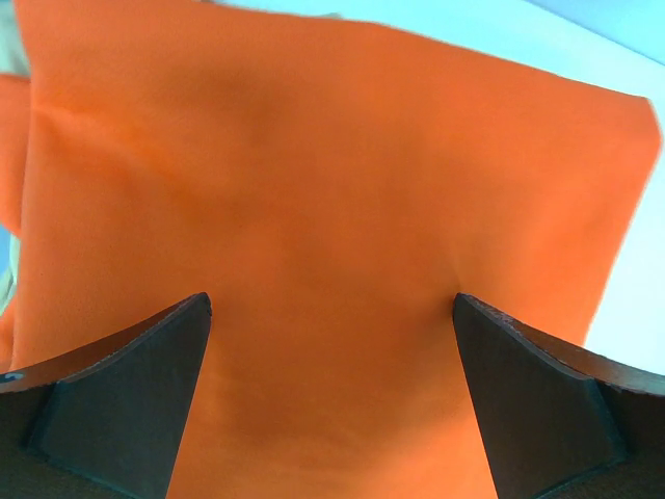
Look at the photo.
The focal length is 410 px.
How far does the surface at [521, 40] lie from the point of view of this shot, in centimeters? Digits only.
22.5
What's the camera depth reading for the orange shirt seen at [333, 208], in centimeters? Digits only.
15.6
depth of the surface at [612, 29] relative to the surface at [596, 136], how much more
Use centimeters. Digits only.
6.4
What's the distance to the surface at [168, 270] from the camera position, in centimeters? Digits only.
15.5
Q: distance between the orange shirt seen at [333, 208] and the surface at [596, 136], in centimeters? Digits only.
10.7
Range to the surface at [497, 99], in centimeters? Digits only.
15.4
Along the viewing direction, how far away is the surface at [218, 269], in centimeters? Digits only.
15.8
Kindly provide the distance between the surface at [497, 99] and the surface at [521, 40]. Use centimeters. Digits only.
10.2
